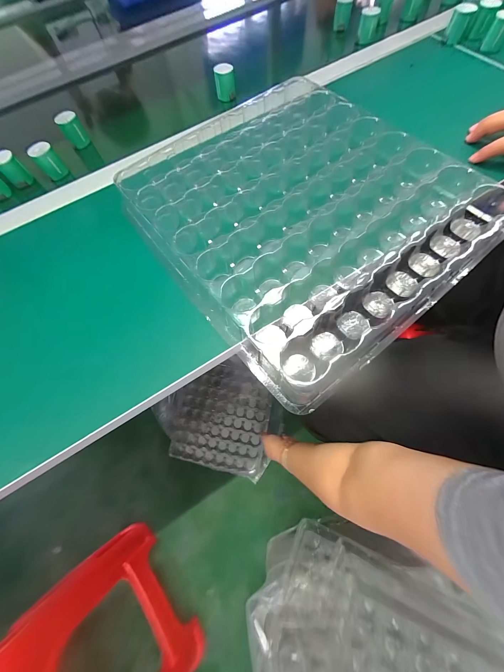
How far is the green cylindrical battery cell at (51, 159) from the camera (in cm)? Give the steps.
Endpoints: (34, 143), (63, 180)
Real size ≈ 6.9 cm
Size in the image = √((63 - 34)² + (180 - 143)²) = 47 px
Focal length ≈ 250 px
Distance from the camera = focal length × real size / size in the image = 250 × 6.9 / 47 = 36.7 cm
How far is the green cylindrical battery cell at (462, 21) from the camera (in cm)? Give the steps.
Endpoints: (469, 2), (449, 45)
Real size ≈ 7.7 cm
Size in the image = √((469 - 449)² + (45 - 2)²) = 47 px
Distance from the camera = focal length × real size / size in the image = 250 × 7.7 / 47 = 41.0 cm
